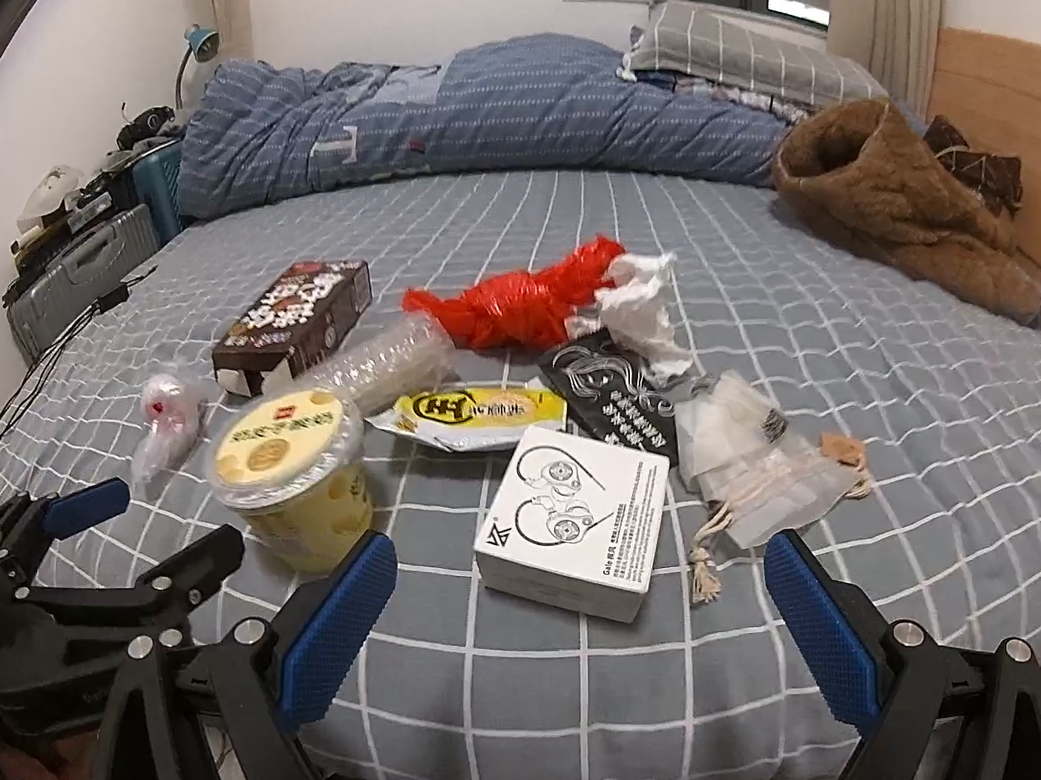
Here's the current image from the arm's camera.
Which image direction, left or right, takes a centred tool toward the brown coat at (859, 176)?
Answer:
right
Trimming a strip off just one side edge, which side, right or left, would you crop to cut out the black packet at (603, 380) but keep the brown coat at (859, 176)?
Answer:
left
